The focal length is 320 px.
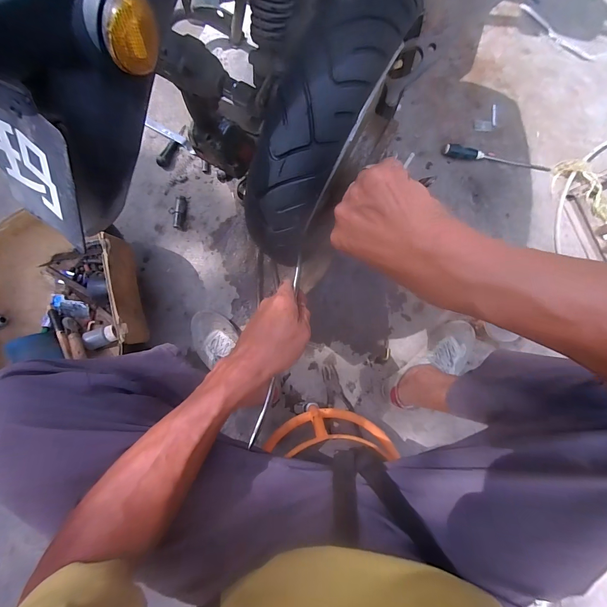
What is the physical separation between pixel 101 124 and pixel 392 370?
704 millimetres

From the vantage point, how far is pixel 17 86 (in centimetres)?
21.0

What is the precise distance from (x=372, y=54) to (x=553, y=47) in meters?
0.94

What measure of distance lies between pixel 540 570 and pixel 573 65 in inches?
44.68

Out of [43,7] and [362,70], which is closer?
[43,7]

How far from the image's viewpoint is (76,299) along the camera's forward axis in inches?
29.02

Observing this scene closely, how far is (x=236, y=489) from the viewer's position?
401 mm

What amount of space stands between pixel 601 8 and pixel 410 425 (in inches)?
47.50

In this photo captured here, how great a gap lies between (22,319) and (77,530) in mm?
593

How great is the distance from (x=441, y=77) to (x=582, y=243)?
0.56 m

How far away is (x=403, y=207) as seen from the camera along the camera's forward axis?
242 millimetres

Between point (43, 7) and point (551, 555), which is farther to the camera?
point (551, 555)

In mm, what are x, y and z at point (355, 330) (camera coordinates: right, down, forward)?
(127, 67, 769)

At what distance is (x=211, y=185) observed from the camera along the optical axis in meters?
0.78

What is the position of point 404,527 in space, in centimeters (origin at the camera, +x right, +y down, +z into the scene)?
(13.0, 28.8, 40.6)

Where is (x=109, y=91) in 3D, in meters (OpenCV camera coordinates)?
(-0.142, -0.155, 0.231)

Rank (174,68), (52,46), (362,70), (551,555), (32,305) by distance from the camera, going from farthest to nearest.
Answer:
(32,305)
(174,68)
(551,555)
(362,70)
(52,46)

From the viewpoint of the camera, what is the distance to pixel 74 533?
10.86 inches

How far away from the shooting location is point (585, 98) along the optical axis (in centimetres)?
81.5

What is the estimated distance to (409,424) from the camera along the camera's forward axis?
759mm

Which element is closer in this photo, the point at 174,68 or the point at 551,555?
the point at 551,555

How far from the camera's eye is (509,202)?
0.80m

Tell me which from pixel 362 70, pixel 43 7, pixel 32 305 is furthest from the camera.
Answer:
pixel 32 305
